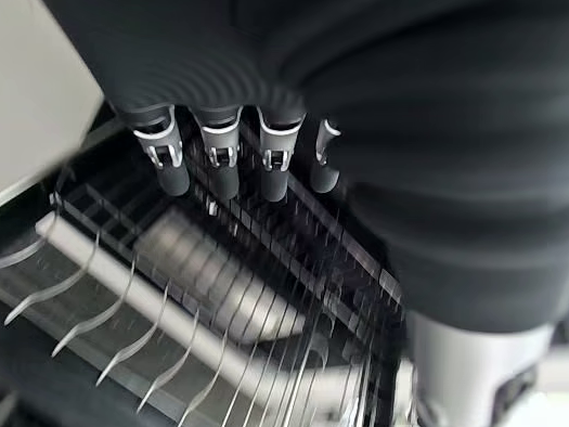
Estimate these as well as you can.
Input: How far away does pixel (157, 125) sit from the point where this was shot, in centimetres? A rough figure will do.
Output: 12 centimetres
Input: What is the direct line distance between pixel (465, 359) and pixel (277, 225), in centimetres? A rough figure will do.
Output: 43 centimetres
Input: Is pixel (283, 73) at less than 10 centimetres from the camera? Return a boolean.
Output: true
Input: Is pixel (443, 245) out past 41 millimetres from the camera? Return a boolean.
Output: true
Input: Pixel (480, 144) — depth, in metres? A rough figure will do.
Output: 0.06 metres
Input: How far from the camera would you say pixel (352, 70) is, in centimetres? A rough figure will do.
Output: 6 centimetres
